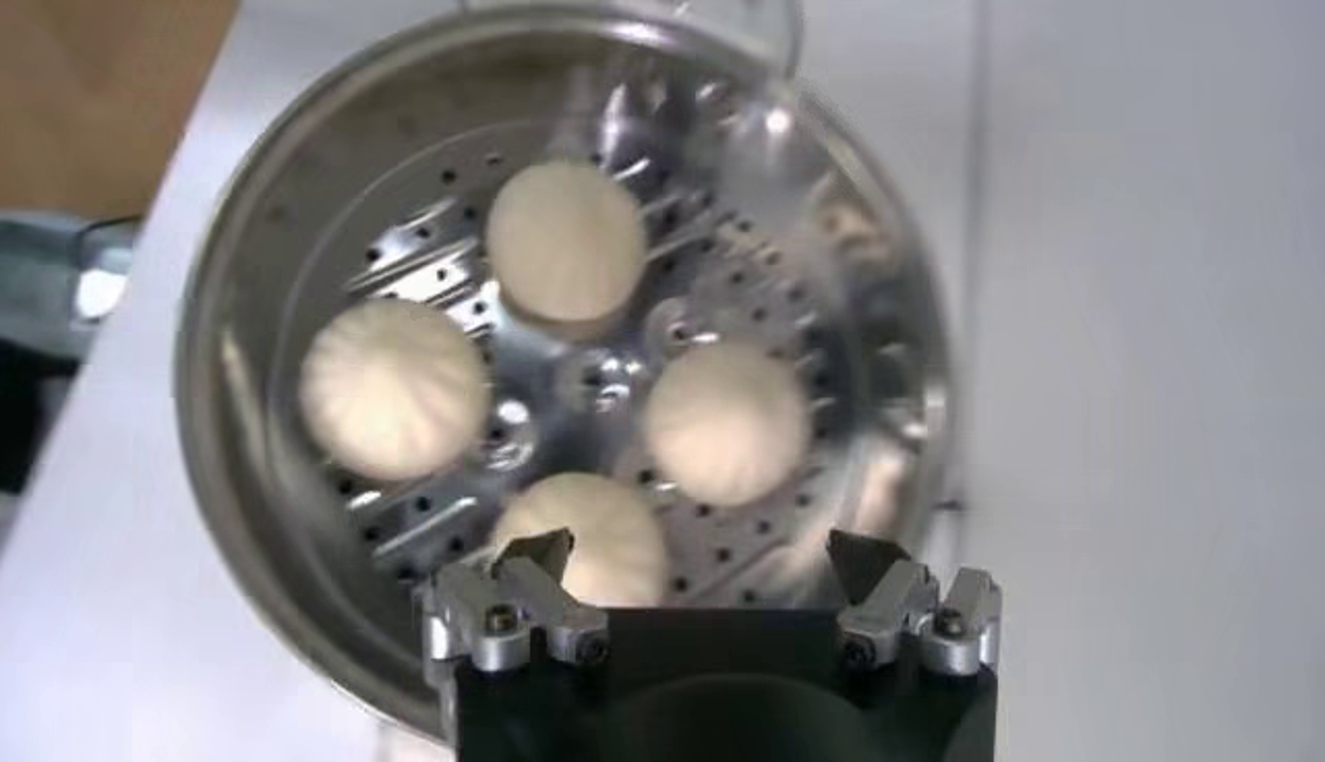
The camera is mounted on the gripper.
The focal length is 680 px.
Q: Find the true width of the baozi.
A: 73 millimetres
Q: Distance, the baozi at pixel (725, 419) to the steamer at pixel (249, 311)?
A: 197 millimetres
